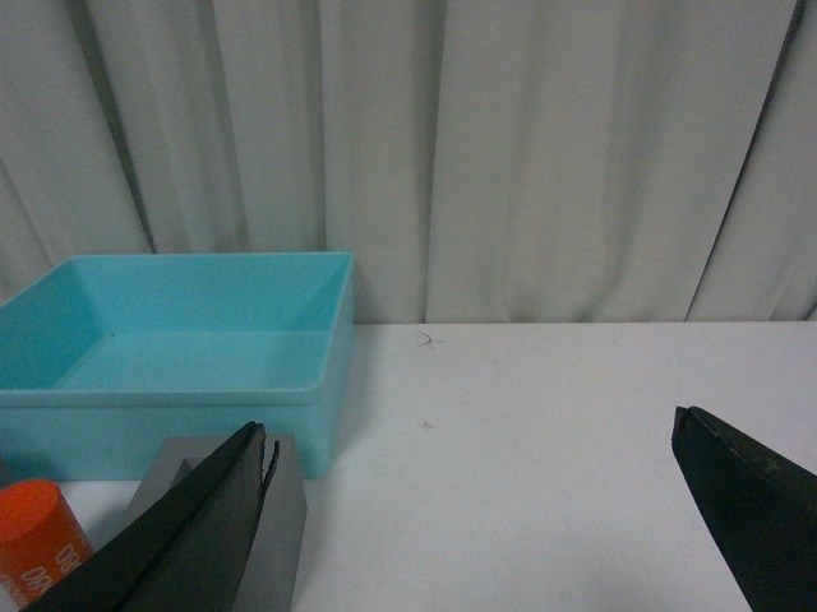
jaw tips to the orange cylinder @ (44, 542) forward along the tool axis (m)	0.112
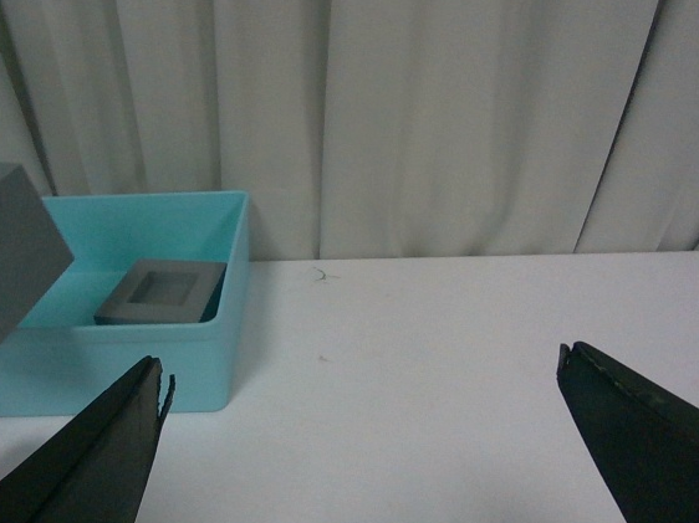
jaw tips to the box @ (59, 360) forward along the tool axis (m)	0.208
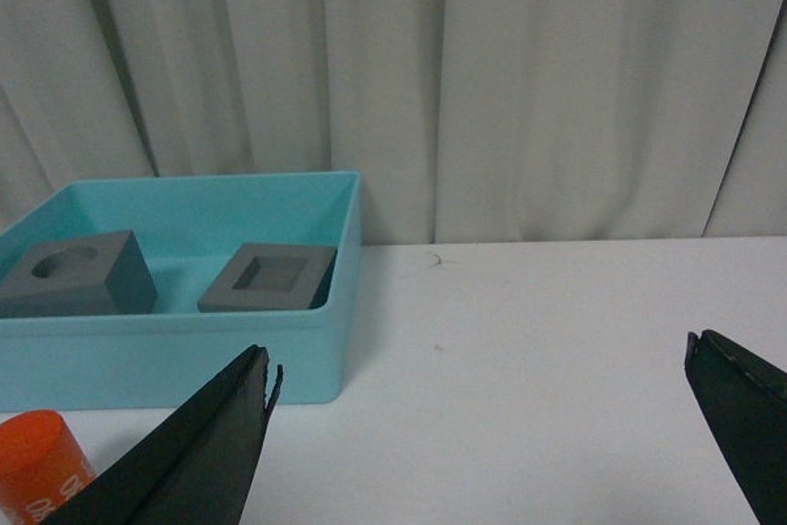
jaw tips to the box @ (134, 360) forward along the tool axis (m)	0.210
